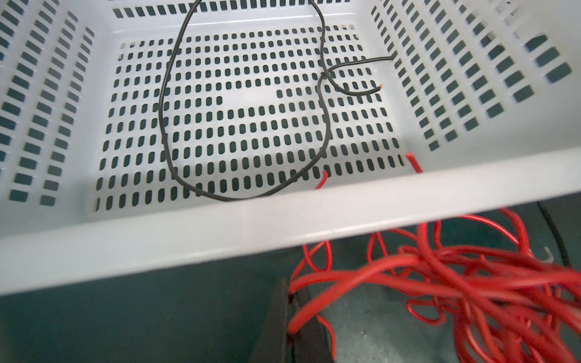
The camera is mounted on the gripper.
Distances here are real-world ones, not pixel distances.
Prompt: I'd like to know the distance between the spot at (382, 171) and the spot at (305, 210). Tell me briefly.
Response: Approximately 13.8 cm.

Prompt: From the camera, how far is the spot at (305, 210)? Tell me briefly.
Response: 5.7 cm or so.

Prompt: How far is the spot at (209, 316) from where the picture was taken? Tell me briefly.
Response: That's 13.5 cm.

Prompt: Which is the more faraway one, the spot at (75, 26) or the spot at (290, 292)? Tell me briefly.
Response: The spot at (75, 26), by depth.

